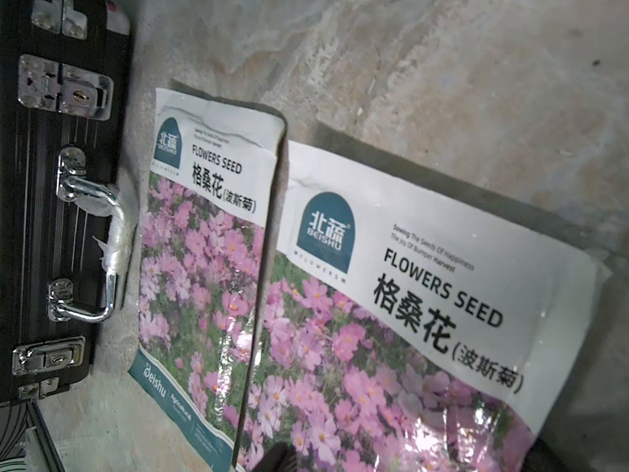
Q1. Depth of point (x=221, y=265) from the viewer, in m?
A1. 0.184 m

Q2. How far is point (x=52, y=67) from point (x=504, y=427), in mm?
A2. 283 mm

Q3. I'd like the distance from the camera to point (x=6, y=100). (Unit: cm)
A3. 24.2 cm

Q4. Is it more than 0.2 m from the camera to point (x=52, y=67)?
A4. yep

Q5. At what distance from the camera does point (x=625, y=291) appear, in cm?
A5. 6.6 cm

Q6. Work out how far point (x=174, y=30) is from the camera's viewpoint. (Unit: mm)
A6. 224 mm

